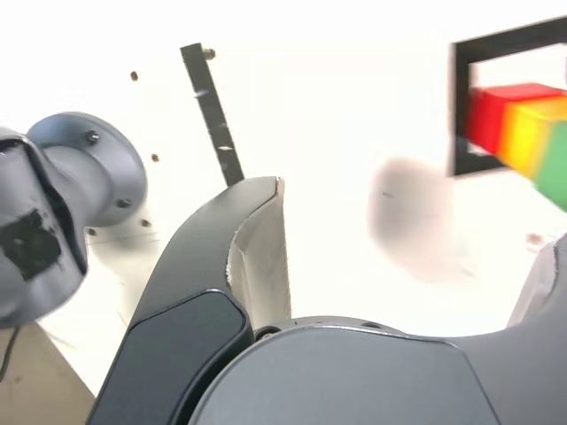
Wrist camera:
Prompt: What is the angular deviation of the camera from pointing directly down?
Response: About 30 deg

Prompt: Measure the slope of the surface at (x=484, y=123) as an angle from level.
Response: About 86 deg

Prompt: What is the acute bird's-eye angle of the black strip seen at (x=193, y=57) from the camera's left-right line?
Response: About 76 deg

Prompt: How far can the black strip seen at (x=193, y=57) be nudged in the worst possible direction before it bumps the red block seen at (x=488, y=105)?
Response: About 18.4 cm

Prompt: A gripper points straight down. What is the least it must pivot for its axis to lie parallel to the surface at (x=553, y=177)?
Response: About 2 deg

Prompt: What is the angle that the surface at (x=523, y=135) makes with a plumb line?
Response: About 6 deg

